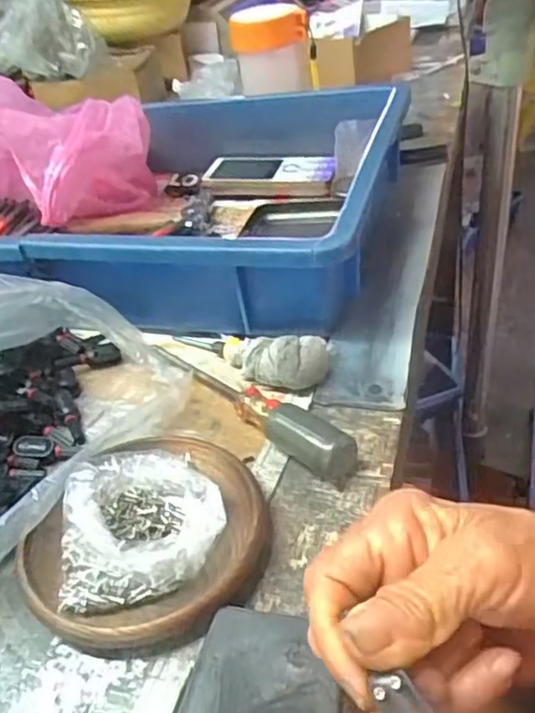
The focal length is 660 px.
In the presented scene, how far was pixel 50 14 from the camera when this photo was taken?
80.9 centimetres

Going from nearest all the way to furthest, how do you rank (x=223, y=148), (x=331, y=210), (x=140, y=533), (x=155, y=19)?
(x=140, y=533), (x=331, y=210), (x=223, y=148), (x=155, y=19)

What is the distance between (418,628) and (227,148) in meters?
0.534

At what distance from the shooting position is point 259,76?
69.0cm

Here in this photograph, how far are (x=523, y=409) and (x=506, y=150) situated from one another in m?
0.621

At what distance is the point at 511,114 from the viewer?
76.7 cm

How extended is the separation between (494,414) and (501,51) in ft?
2.401

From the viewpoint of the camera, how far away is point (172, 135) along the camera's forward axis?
64.6 centimetres

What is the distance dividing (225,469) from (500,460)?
34.92 inches

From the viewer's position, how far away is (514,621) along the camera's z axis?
0.674 ft

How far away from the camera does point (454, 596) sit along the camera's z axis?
20.4 cm

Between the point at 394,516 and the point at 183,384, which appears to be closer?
the point at 394,516

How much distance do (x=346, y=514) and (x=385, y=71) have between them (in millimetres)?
699

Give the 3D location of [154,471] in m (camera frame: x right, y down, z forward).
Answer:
(-0.056, 0.057, 0.321)

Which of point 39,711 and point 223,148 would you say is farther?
point 223,148

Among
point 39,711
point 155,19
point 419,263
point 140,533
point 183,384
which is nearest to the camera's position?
point 39,711

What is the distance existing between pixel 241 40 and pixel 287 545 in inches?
20.80

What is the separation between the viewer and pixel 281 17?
65.2 cm

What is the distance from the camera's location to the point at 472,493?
3.490ft

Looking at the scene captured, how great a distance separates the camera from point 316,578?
0.716ft

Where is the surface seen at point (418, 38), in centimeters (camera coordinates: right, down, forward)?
(23.0, -48.3, 103.0)

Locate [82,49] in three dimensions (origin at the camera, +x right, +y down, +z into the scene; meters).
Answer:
(-0.222, -0.367, 0.798)

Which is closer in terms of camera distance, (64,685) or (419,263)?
(64,685)
